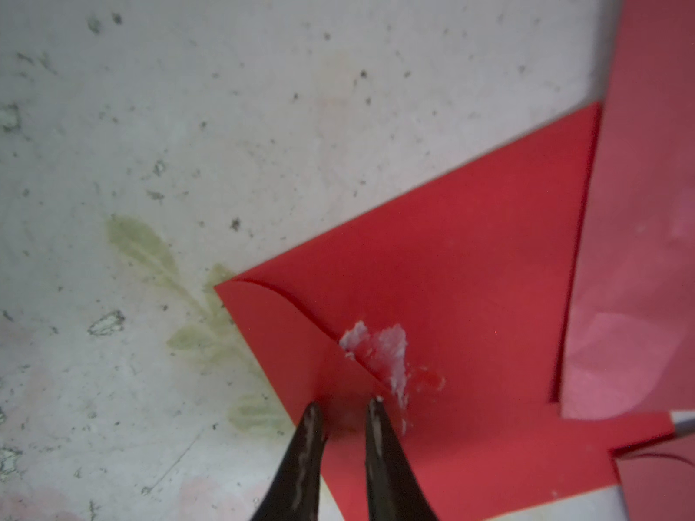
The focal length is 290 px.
Now determine: pixel [627, 31] or pixel [635, 377], which is farther from the camera? pixel [635, 377]
Estimate the distance from the camera to the red envelope at [451, 252]. In mm, please. A rough figure will do. 77
What depth does the camera see pixel [203, 87] at? In mm, please. A rough figure will do. 71
